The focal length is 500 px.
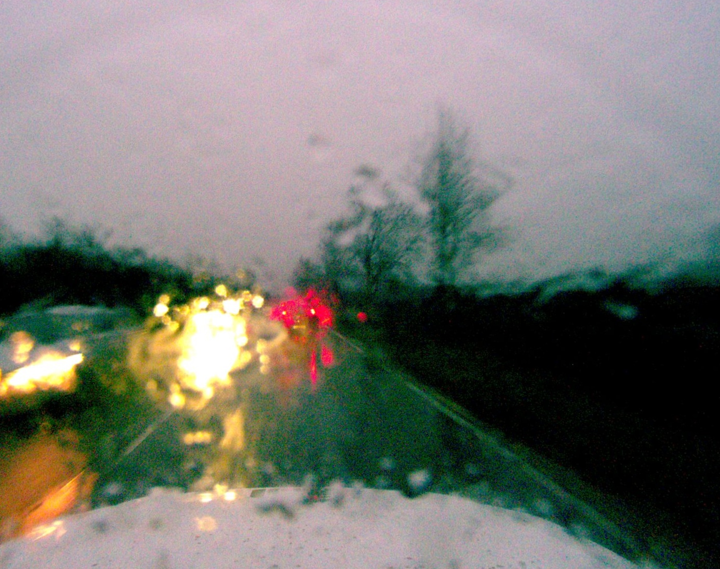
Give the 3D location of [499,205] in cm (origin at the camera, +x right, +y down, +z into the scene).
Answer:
(488, -282, 1937)

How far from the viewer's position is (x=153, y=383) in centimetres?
875

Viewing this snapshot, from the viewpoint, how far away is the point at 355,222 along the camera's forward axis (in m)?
35.7

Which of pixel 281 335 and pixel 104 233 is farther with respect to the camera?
pixel 104 233

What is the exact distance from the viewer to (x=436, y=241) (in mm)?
20152

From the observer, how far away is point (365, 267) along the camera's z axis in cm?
3478

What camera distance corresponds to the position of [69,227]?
2783cm

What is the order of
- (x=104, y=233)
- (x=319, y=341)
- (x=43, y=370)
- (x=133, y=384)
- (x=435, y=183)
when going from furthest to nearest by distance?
(x=104, y=233) → (x=435, y=183) → (x=319, y=341) → (x=133, y=384) → (x=43, y=370)

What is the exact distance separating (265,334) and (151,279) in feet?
70.6

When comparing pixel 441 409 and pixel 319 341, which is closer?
pixel 441 409

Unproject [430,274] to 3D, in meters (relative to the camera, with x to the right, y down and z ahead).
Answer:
(2.57, -0.37, 20.45)

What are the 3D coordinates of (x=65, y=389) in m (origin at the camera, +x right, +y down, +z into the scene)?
(-4.42, 1.55, 6.88)

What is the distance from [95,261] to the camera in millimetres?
24710

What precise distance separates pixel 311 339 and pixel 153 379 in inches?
405

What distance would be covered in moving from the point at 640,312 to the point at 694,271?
1288 mm

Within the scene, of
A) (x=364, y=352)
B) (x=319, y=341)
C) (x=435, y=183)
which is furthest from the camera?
(x=435, y=183)

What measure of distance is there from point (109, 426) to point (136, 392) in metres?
2.05

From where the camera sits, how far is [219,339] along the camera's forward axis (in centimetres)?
2680

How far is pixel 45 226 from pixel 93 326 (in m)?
23.5

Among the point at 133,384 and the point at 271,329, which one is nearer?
the point at 133,384

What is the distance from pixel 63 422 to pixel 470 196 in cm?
1618

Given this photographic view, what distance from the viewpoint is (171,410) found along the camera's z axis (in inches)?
263

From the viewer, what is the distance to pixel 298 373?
62.1 feet
